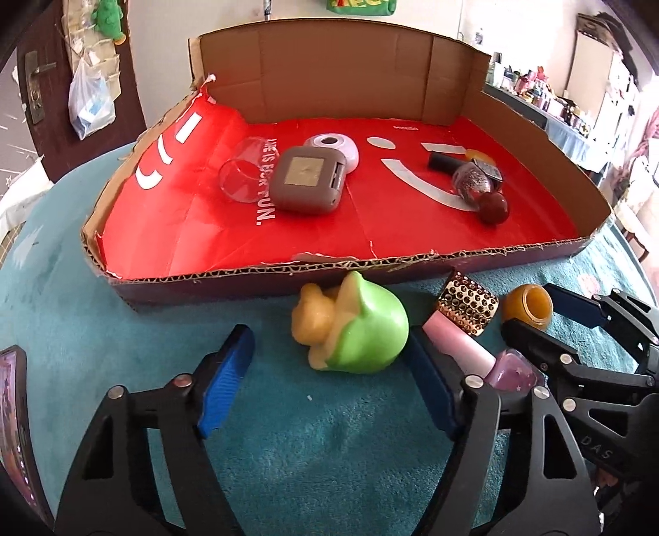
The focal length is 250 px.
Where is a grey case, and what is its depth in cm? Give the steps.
Position in the image: (309, 179)
Edge pixels: (272, 176), (344, 183)
Apparent size = √((344 − 272)² + (183 − 176)²) = 72 px
Physical size ≈ 4.8 cm
Distance from the camera = focal length × physical size ÷ apparent size = 250 × 4.8 ÷ 72 = 16.7 cm
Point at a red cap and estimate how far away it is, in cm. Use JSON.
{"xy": [494, 208], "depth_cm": 16.2}
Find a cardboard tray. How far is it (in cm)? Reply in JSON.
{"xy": [288, 276], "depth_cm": 9.6}
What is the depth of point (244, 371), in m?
0.10
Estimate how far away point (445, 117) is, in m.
0.30
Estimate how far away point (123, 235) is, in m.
0.10
